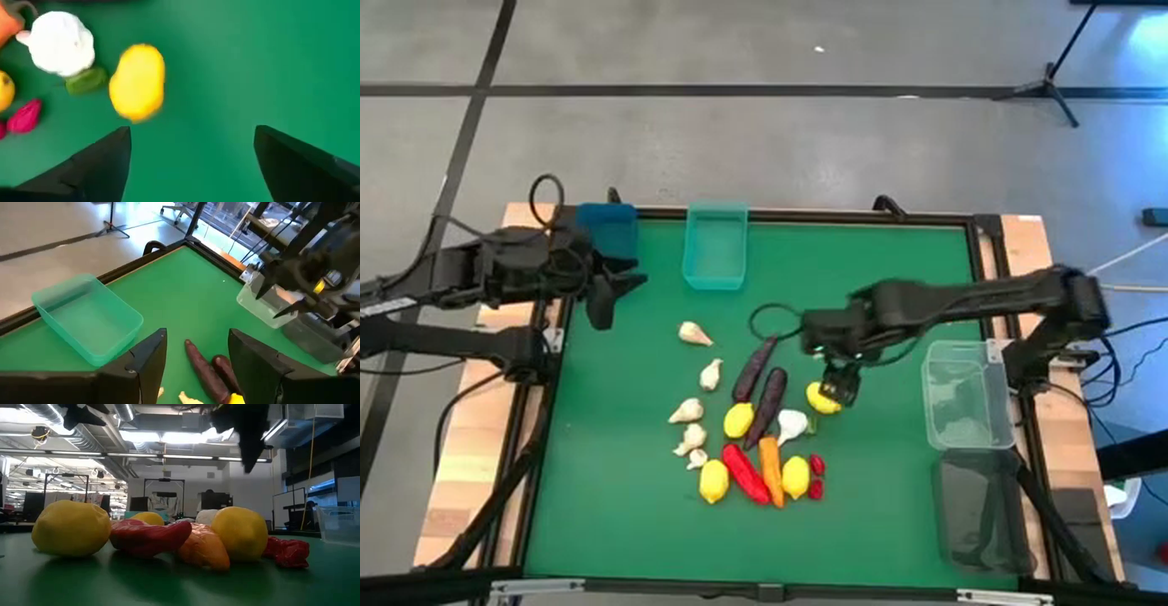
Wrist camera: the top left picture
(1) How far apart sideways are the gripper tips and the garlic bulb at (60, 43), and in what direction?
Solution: I'd say 10.0 centimetres left.
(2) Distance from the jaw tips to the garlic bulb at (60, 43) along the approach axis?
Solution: It's 11.1 centimetres.
